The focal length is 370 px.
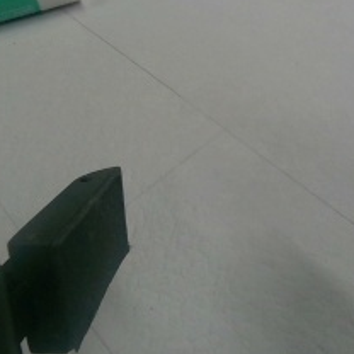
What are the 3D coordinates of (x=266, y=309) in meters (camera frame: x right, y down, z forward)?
(0.031, 0.046, 0.126)

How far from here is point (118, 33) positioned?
8.80 inches

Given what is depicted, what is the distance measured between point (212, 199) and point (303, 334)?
6.1 cm

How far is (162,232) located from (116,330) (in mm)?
38

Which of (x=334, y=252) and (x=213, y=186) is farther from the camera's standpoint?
(x=213, y=186)

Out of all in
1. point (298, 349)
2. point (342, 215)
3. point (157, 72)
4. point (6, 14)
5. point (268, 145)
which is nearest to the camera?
point (298, 349)

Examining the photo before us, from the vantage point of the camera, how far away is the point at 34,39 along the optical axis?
0.226m

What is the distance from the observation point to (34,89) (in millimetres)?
202

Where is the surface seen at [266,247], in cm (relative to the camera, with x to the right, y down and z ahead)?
(3.4, 2.7, 13.8)

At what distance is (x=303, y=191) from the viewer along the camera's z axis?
0.491 ft

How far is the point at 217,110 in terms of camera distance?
0.181 m

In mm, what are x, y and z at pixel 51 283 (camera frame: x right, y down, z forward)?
(-21, 18, 68)

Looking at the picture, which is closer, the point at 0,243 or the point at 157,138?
the point at 0,243

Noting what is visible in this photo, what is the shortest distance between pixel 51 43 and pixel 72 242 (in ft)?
0.599

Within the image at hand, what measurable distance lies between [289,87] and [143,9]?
11.2cm

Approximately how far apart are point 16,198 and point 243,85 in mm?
118

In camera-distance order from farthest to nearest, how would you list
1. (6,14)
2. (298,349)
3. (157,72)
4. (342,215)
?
(6,14)
(157,72)
(342,215)
(298,349)

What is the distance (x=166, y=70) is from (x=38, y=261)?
0.501 feet

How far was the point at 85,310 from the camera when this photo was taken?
0.254 feet

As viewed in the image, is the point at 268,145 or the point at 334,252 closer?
the point at 334,252

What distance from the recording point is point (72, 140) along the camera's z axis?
0.588 feet

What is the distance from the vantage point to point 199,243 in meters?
0.143

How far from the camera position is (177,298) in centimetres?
13.2
